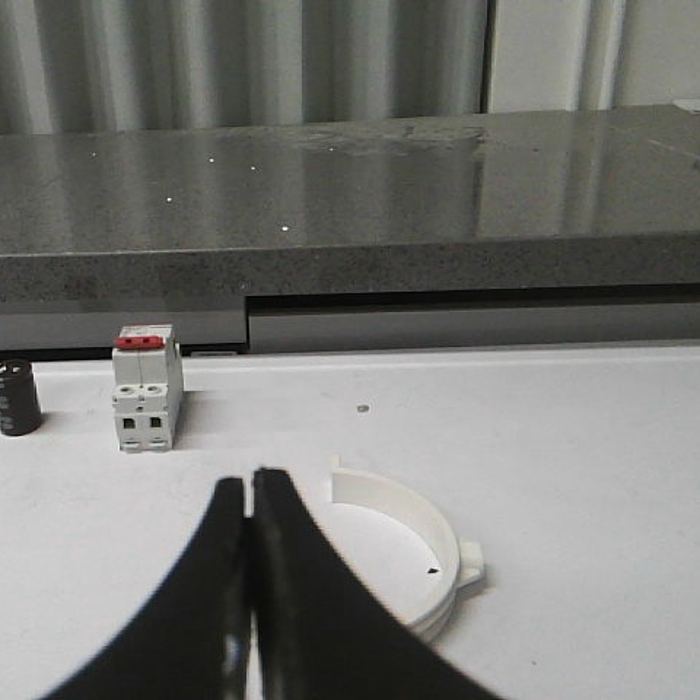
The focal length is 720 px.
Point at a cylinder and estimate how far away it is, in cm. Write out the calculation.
Location: (12, 385)
Edges: (6, 361), (24, 433)
Apparent size = sqrt((24 - 6)**2 + (433 - 361)**2) = 74 px
True size ~ 5.2 cm
Depth = focal length * true size / apparent size = 720 * 5.2 / 74 = 50.6 cm
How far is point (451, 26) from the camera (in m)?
1.02
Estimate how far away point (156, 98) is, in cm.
108.5
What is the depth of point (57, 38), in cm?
104.5
